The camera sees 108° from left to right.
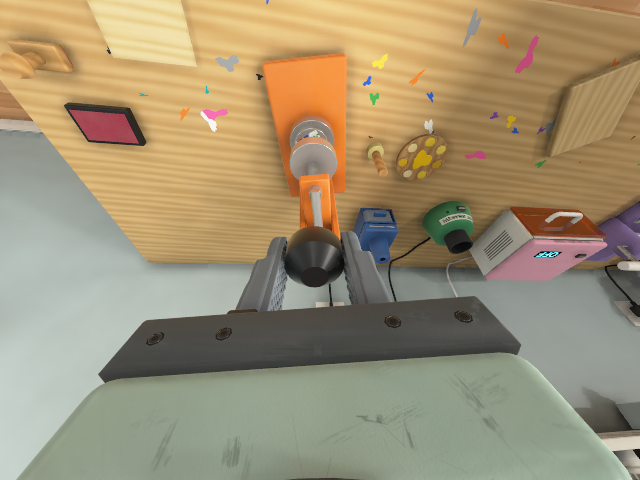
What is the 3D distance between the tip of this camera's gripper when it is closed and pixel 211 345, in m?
0.10

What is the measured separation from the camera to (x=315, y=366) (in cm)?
5.8

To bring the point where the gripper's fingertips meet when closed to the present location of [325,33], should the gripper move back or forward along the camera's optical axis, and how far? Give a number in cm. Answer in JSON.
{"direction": "forward", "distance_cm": 15.1}

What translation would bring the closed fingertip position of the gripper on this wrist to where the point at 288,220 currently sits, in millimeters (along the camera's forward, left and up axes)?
(423, 76, 54)

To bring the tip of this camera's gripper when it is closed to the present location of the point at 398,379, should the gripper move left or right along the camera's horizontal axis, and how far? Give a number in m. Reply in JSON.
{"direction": "right", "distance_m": 0.022}

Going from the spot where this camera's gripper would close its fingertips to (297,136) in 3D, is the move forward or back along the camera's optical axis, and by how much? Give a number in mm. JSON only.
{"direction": "forward", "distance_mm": 207}

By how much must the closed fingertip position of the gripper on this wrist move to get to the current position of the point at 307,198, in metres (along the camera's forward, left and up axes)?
(0.159, 0.014, 0.062)

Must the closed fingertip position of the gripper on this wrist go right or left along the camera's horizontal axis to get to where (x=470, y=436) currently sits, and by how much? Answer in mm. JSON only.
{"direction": "right", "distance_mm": 31}

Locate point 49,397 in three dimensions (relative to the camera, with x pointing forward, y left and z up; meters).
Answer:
(0.476, 0.556, -0.324)

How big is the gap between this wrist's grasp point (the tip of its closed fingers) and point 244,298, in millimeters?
71

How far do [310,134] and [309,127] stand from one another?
0.033 ft

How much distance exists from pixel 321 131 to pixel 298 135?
0.04 m

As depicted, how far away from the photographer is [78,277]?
2.112 ft

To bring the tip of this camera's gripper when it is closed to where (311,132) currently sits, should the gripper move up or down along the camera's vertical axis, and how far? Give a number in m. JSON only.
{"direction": "up", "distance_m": 0.174}

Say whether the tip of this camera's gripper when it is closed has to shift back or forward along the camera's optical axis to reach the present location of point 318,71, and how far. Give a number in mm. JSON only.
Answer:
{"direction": "forward", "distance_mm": 167}

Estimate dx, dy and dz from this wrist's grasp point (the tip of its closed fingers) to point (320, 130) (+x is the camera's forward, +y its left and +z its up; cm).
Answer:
(20.3, -0.5, 17.8)

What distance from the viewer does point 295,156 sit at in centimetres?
33.5

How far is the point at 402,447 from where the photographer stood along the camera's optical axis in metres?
0.04

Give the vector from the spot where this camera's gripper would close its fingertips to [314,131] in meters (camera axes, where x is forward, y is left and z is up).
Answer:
(0.201, 0.005, 0.176)
